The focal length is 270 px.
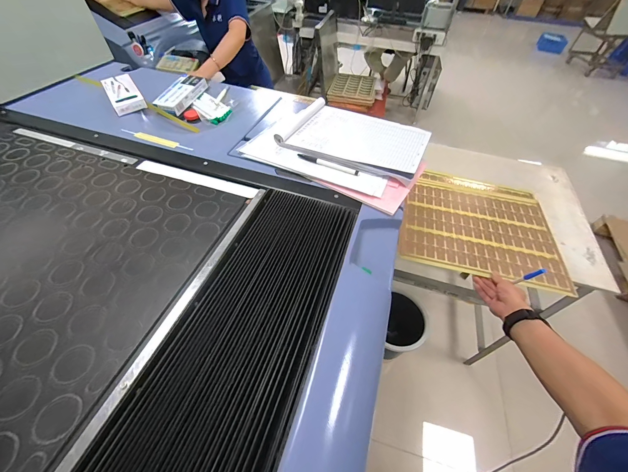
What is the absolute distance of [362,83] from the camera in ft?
6.776

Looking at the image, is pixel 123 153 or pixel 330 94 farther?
pixel 330 94

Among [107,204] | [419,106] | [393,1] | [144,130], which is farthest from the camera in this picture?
[419,106]

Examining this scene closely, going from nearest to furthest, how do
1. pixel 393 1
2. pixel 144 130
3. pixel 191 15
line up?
pixel 144 130, pixel 191 15, pixel 393 1

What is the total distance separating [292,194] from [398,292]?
2.575 feet

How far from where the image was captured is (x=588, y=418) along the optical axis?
0.343m

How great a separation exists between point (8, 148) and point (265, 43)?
7.016 ft

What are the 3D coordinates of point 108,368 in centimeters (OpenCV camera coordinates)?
(-23.2, 15.0, 30.4)

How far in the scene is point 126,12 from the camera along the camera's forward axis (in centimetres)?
137.8

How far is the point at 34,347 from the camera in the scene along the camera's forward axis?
0.313 m

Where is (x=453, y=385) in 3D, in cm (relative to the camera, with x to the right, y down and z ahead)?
(58.5, 62.5, 112.8)

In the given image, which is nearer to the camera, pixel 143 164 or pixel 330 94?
pixel 143 164

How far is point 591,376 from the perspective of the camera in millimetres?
375

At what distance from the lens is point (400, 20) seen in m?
1.929

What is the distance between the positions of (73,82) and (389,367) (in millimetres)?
1477

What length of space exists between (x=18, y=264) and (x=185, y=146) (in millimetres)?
339

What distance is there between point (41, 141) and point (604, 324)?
2.203 m

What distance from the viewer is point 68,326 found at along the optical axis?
1.084ft

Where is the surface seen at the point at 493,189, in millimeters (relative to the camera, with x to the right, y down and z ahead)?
(574, -149, 862)

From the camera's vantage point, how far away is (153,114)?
0.664m

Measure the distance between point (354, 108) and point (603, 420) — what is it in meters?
1.942

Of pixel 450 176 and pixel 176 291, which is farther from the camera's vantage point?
pixel 450 176

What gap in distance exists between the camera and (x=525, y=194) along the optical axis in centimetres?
84.0
